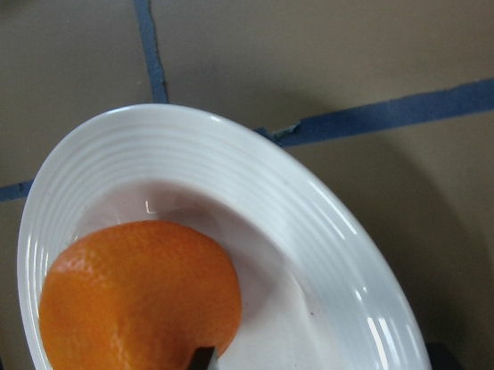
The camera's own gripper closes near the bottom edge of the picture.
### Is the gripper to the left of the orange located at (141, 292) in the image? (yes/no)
no

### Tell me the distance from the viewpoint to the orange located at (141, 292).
142 millimetres

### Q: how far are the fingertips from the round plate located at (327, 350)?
6 millimetres

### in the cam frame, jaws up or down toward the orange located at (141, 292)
up

